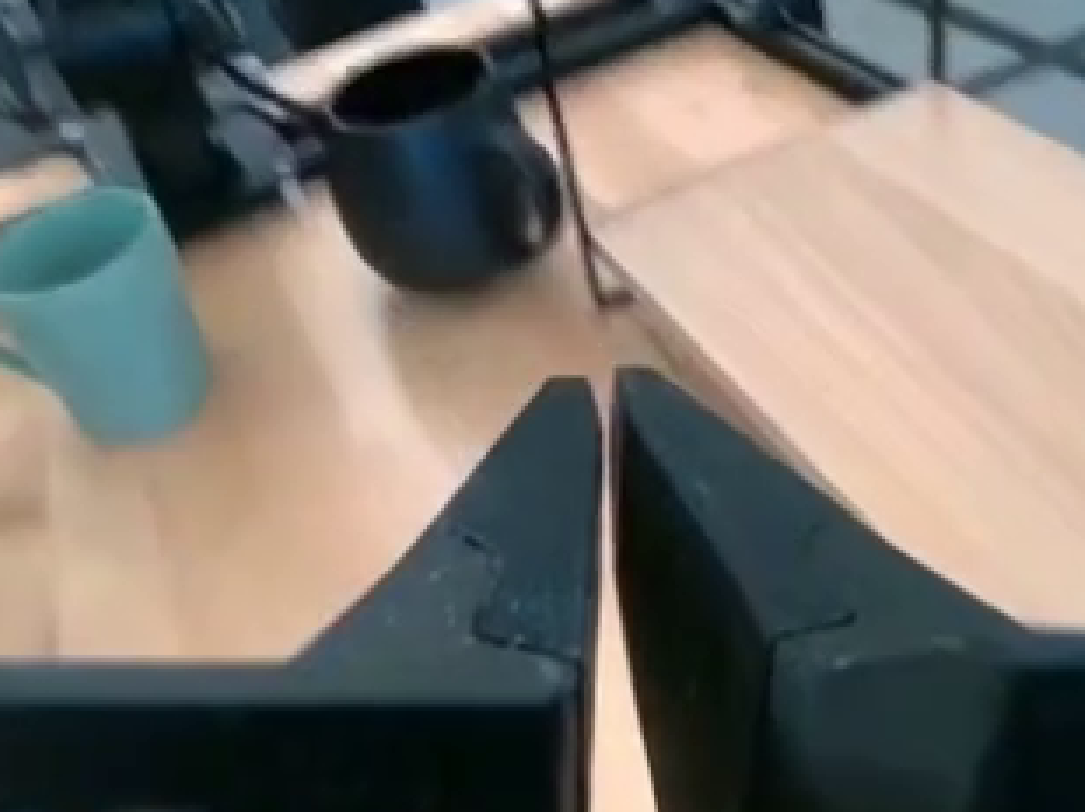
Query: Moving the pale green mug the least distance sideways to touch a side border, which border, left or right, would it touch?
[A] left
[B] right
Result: A
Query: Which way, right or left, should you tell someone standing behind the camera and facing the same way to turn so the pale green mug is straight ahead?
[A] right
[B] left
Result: B
